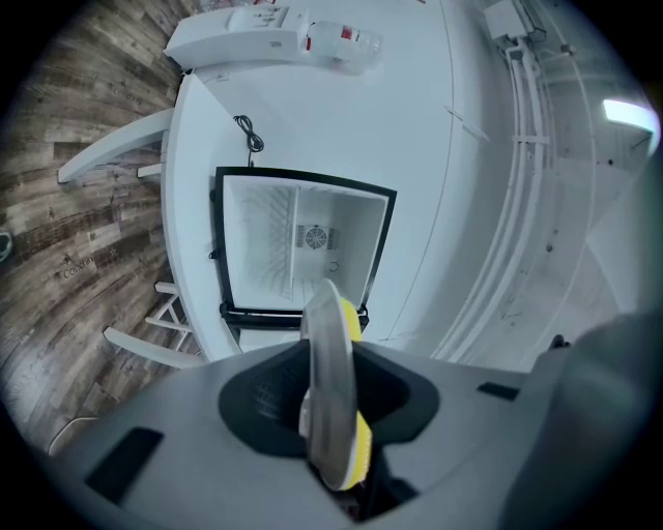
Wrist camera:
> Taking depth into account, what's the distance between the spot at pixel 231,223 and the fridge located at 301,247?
29.6 centimetres
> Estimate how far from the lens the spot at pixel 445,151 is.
89.5 centimetres
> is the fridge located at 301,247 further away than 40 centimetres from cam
yes
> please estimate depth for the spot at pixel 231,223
37.0 centimetres
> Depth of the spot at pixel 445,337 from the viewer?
151.1 centimetres
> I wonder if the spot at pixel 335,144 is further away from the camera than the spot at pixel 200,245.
yes
